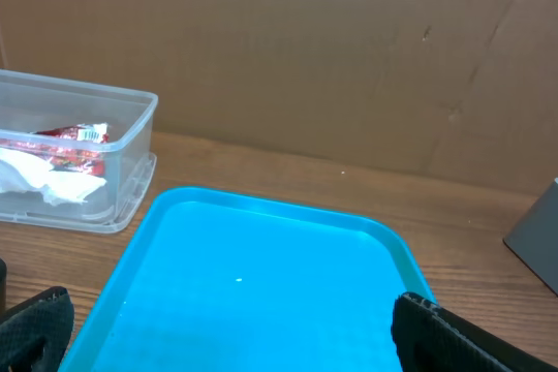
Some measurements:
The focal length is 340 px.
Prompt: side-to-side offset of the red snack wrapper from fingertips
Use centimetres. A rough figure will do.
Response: left by 15 centimetres

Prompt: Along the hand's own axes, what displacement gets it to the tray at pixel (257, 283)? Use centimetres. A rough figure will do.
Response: right by 2 centimetres, down by 16 centimetres and forward by 18 centimetres

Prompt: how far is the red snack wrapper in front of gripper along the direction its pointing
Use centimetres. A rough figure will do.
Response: 23 centimetres

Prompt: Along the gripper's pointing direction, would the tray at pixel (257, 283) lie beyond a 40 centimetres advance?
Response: no

